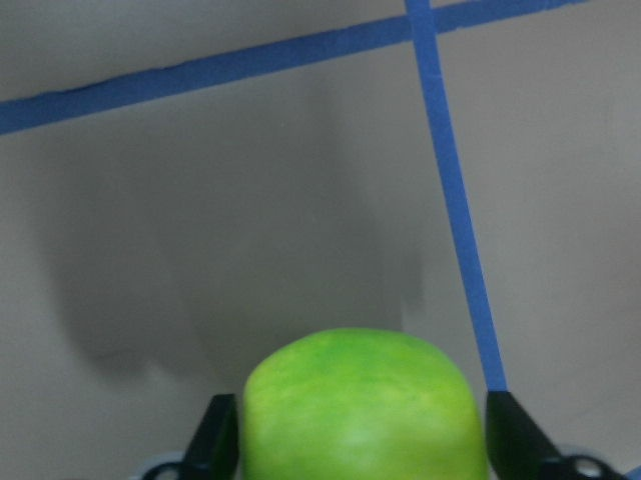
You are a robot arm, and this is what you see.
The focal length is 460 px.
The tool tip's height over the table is 3.6 cm.
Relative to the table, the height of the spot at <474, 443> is 6.9 cm.
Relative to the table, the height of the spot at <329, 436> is 7.0 cm.
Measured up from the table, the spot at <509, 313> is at 0.0 cm.
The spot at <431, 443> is 7.4 cm above the table.
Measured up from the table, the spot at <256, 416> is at 5.3 cm.
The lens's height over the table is 18.0 cm.
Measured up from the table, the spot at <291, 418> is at 6.1 cm.
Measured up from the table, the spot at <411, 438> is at 7.4 cm.
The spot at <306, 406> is 6.1 cm above the table.
